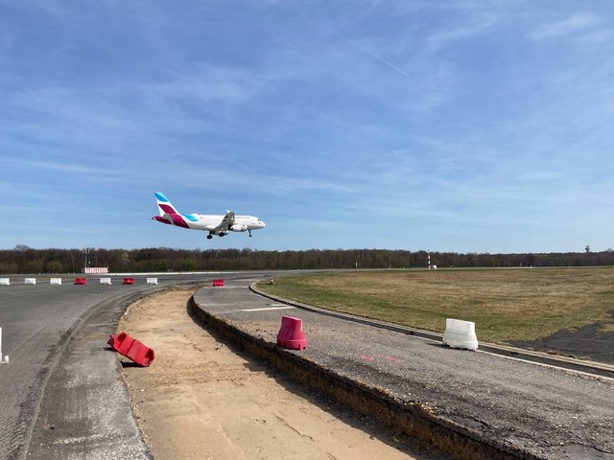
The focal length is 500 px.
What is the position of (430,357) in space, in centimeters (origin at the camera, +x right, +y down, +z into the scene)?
(240, 251, 983)

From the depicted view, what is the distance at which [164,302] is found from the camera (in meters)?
26.5

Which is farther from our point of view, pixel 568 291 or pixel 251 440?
pixel 568 291

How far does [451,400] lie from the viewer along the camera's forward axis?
670cm

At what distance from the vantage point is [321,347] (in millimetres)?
10815

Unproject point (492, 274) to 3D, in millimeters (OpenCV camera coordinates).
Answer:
(25131, 6084, 68402)

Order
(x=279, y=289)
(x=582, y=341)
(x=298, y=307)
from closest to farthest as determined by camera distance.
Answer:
(x=582, y=341)
(x=298, y=307)
(x=279, y=289)

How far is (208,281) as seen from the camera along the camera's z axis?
150 feet

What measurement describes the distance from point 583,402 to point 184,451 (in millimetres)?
5160

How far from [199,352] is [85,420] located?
6.57 meters

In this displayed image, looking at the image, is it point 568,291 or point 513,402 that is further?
point 568,291

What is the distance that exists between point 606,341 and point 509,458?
9.73 m

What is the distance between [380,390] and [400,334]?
608 centimetres

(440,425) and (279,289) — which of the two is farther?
(279,289)

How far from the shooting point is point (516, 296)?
29.3 metres

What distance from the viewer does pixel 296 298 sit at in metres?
24.9

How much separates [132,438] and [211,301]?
18.1 metres

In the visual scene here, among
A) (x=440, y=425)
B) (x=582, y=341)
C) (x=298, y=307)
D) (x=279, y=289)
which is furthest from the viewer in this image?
(x=279, y=289)

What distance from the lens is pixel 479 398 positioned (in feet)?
22.4

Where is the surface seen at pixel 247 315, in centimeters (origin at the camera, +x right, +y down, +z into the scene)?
(-210, 301, 1740)

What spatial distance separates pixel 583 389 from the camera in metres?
7.42

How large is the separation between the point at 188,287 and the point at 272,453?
33383 mm

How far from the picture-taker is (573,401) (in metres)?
6.78
